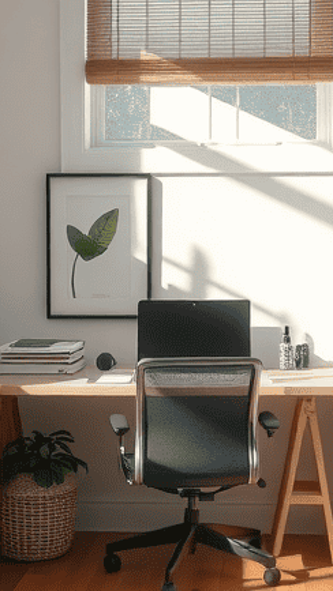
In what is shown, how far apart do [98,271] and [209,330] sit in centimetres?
64

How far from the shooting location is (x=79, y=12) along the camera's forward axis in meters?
4.29

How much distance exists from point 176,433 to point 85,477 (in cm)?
101

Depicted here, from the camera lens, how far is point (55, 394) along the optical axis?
145 inches

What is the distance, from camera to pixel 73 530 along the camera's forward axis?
4.12m

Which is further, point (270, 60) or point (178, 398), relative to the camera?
point (270, 60)

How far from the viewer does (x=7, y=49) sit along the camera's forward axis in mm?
4320

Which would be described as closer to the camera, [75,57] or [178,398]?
[178,398]

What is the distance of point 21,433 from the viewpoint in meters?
4.27

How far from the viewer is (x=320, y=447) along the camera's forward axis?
3824mm

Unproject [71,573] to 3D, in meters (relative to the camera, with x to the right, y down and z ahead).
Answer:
(-0.35, 1.02, 3.78)

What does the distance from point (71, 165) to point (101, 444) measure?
117 centimetres

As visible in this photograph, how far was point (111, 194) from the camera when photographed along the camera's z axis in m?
4.27

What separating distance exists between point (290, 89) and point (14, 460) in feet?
6.17

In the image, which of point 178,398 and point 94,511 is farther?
point 94,511

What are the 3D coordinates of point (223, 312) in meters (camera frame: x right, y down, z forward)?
(0.21, 0.06, 3.89)

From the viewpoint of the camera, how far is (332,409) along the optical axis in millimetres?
4262

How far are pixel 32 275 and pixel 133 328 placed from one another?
0.48 meters

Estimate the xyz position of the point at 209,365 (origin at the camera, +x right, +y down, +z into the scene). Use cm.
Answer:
(14, 23, 338)

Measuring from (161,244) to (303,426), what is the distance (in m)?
0.99

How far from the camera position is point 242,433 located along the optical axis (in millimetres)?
3469
